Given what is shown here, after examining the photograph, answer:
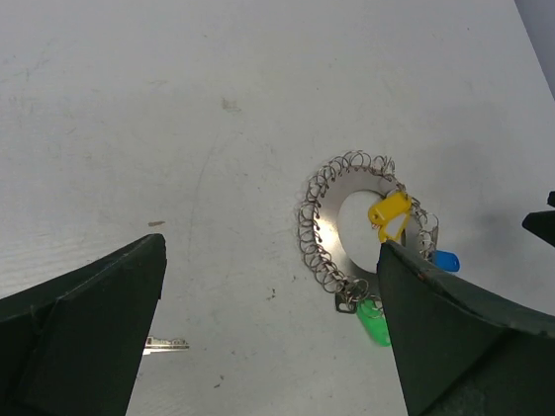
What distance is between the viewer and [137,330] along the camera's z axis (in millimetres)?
124

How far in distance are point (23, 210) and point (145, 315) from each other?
0.629 feet

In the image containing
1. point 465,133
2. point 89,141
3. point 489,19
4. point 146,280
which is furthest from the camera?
point 489,19

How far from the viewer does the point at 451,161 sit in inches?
19.28

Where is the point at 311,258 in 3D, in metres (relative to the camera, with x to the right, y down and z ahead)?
(0.031, 0.046, 0.361)

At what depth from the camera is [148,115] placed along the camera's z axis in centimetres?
32.5

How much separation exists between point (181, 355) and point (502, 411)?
10.29 inches

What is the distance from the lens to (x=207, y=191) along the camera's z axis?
33.2cm

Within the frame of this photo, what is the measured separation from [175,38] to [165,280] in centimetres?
21.8

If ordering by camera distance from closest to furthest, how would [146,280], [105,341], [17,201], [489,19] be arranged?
[105,341]
[146,280]
[17,201]
[489,19]

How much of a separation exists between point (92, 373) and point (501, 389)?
90 millimetres

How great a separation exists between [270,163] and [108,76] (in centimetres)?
15.6

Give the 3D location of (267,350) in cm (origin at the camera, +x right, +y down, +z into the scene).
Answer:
(-0.8, 11.7, 32.2)

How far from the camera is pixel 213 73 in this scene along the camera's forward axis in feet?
1.188

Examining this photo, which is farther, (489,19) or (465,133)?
(489,19)

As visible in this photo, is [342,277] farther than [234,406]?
Yes

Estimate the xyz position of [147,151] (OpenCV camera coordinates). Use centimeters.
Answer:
(-10.6, -4.6, 31.8)

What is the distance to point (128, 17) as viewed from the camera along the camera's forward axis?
337 millimetres

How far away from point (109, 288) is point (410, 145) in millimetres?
421

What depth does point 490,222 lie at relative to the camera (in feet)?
1.625

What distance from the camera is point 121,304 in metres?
0.112

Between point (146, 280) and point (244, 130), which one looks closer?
point (146, 280)

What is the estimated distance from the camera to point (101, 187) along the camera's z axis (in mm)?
295
